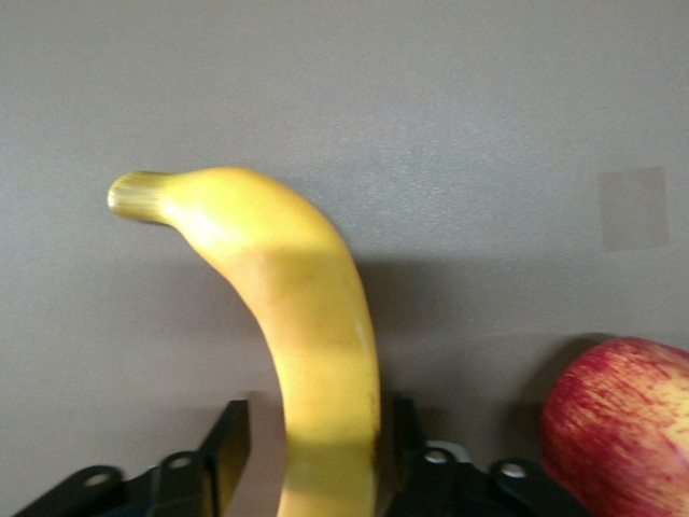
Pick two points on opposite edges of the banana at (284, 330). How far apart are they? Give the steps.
Physical size ≈ 12.3 cm
Edges: (197, 171), (375, 497)
Size in the image = √((375 - 197)² + (497 - 171)²) = 371 px
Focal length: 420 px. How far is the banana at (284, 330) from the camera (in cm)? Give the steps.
Distance = focal length × physical size / size in the image = 420 × 12.3 / 371 = 13.9 cm
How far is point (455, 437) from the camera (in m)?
0.16
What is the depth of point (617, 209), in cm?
15.0
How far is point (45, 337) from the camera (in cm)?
16.4
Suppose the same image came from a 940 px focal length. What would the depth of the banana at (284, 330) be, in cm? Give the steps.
Distance = focal length × physical size / size in the image = 940 × 12.3 / 371 = 31.2 cm
